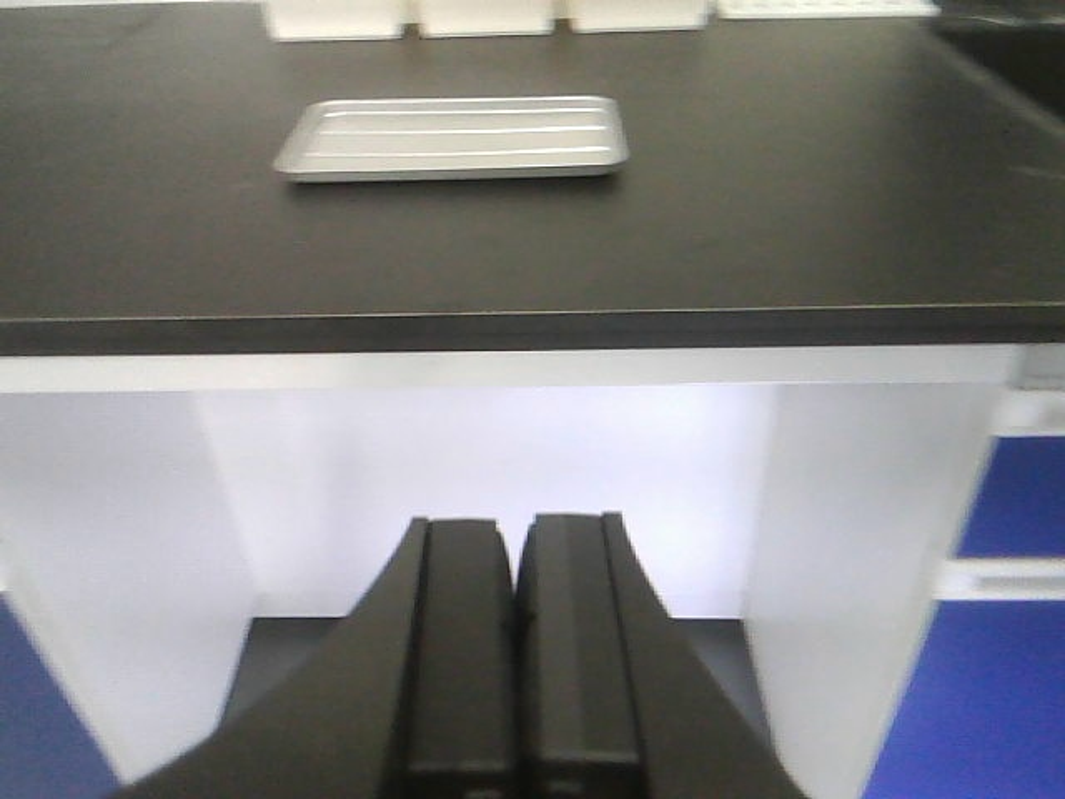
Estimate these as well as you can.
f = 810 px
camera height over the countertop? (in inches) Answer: 8.7 inches
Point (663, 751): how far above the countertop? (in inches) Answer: 6.0 inches
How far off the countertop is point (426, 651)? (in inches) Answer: 5.6 inches
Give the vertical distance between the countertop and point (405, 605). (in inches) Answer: 5.7 inches
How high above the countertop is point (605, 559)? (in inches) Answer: 5.5 inches
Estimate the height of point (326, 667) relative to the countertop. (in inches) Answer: 5.9 inches
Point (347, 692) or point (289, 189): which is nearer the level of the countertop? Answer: Point (289, 189)
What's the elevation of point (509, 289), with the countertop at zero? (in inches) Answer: 0.0 inches
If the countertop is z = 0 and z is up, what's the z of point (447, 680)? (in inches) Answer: 5.6 inches
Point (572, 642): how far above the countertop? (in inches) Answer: 5.7 inches
